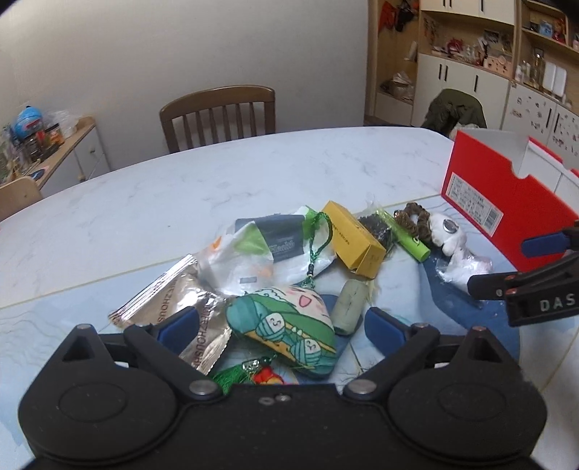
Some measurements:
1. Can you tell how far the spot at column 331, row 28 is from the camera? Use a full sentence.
The depth at the spot at column 331, row 28 is 913 millimeters.
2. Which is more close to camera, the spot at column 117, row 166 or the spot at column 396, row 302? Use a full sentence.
Depth-wise, of the spot at column 117, row 166 and the spot at column 396, row 302, the nearer is the spot at column 396, row 302.
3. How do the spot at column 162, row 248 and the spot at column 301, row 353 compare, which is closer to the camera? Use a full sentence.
Of the spot at column 162, row 248 and the spot at column 301, row 353, the lower depth value goes to the spot at column 301, row 353.
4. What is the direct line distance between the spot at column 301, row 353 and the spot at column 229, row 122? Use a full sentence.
The spot at column 229, row 122 lies at a distance from the spot at column 301, row 353 of about 1056 millimeters.
